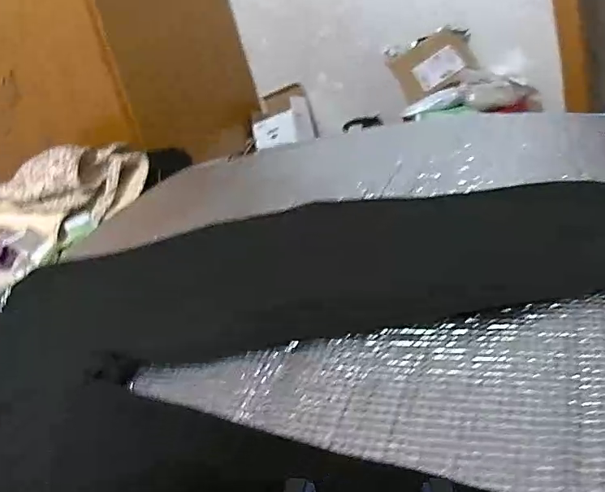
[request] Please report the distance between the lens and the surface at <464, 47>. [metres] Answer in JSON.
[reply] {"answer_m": 1.201}
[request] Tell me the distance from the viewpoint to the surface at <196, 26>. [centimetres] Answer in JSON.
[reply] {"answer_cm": 137.3}
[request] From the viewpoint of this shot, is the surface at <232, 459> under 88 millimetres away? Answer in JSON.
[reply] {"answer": false}
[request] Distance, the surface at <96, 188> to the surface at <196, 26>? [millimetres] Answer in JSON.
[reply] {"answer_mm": 668}
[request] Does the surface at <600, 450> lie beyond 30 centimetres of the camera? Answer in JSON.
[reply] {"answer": false}
